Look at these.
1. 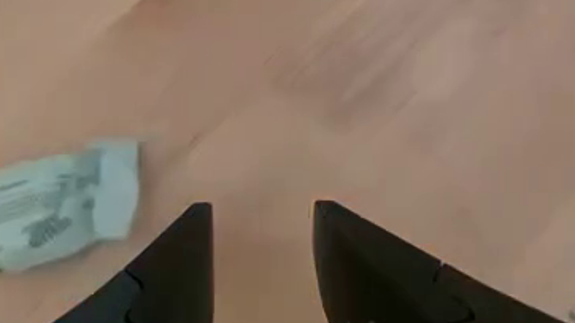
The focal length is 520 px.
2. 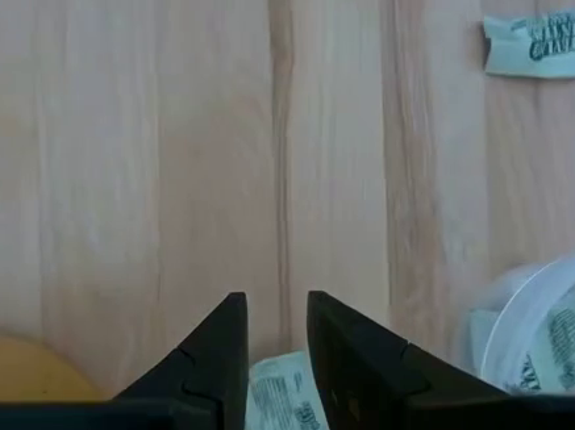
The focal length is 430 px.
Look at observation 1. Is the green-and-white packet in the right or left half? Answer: left
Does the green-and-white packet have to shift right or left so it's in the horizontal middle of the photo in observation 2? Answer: left
